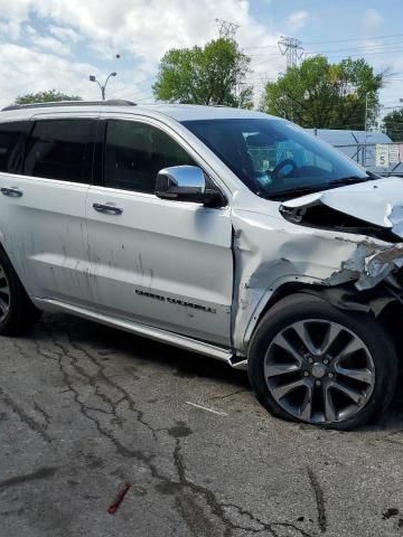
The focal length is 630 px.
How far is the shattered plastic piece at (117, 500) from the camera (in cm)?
289.4
